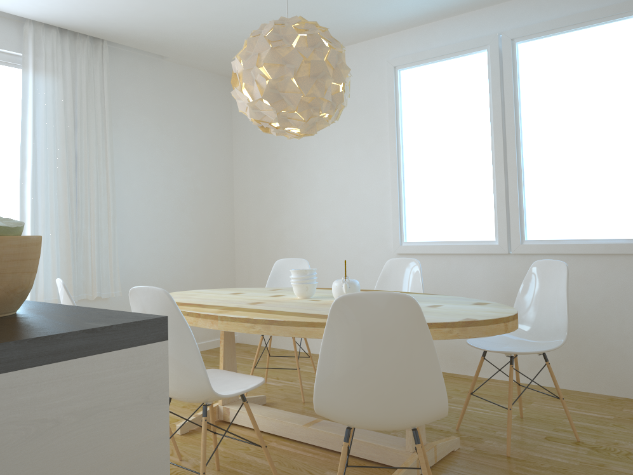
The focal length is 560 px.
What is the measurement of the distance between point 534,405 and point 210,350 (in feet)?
9.94

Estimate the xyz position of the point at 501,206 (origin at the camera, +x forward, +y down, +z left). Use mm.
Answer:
(3972, -219, -1309)

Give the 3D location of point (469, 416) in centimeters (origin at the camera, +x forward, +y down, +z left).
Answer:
(331, 103, -88)

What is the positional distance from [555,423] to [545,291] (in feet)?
2.40

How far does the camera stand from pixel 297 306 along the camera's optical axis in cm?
277

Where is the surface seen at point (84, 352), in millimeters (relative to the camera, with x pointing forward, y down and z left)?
(835, 167, 340)

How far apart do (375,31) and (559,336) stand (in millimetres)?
2786

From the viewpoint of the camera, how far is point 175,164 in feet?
16.9

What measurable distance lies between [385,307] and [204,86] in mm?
4304

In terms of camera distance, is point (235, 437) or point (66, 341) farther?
point (235, 437)

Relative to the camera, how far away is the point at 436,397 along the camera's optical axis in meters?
1.78

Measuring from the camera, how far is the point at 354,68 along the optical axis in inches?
188

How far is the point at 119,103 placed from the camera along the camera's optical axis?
4.70 m

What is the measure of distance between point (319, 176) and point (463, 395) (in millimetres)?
2248

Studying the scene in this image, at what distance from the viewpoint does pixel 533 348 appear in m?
2.96

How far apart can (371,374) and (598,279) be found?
2502 mm

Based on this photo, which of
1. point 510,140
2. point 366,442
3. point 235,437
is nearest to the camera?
point 366,442

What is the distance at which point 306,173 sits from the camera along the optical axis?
5126 millimetres

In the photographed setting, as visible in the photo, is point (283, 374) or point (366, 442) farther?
point (283, 374)

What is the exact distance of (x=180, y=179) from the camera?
520cm

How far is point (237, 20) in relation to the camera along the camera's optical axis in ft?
13.6

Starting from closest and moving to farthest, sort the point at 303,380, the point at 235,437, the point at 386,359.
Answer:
1. the point at 386,359
2. the point at 235,437
3. the point at 303,380

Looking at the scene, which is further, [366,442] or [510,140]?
[510,140]
